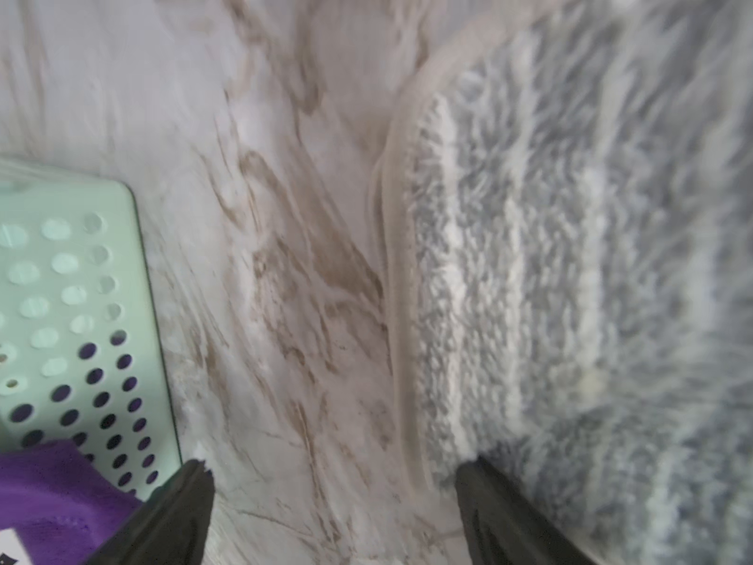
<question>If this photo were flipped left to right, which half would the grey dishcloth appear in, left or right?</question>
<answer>Left</answer>
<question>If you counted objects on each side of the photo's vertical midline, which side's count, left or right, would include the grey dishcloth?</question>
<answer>Right</answer>
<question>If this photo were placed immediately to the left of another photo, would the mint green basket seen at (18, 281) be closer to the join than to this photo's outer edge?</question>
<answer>No</answer>
